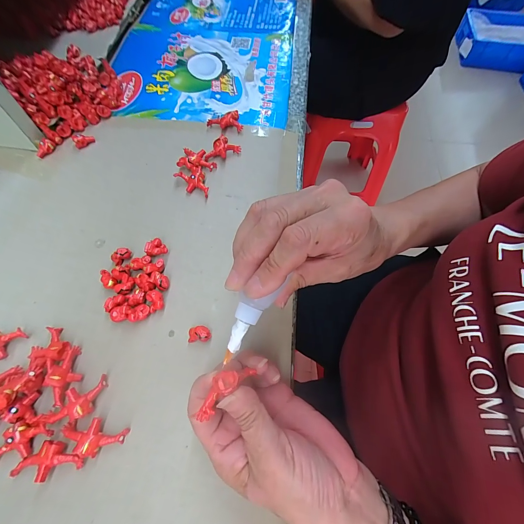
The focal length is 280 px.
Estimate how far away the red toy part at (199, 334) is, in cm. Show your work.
Endpoints: (188, 334), (211, 334)
Actual span ≈ 2.2 cm
Apparent span = 211 − 188 = 23 px
Depth = focal length × actual span ÷ apparent span = 280 × 2.2 ÷ 23 = 26.8 cm
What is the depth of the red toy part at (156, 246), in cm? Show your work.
Endpoints: (143, 250), (168, 250)
Actual span ≈ 2.6 cm
Apparent span = 168 − 143 = 25 px
Depth = focal length × actual span ÷ apparent span = 280 × 2.6 ÷ 25 = 29.1 cm
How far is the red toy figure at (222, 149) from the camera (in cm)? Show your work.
Endpoints: (224, 135), (206, 160)
Actual span ≈ 4.1 cm
Apparent span = √((224 − 206)² + (160 − 135)²) = 31 px
Depth = focal length × actual span ÷ apparent span = 280 × 4.1 ÷ 31 = 37.0 cm
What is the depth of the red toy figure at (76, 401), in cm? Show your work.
Endpoints: (37, 417), (103, 389)
Actual span ≈ 5.9 cm
Apparent span = √((103 − 37)² + (417 − 389)²) = 72 px
Depth = focal length × actual span ÷ apparent span = 280 × 5.9 ÷ 72 = 22.9 cm
